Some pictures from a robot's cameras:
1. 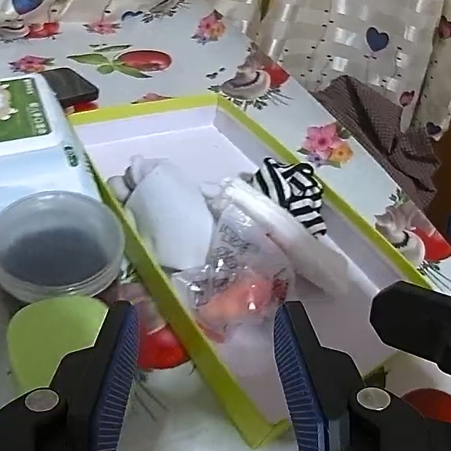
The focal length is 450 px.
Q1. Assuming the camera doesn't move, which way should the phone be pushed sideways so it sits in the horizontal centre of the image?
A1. right

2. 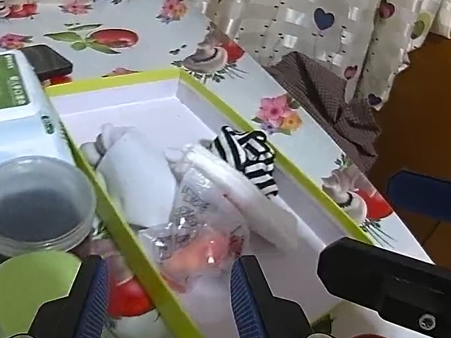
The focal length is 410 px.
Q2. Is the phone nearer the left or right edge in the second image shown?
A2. left

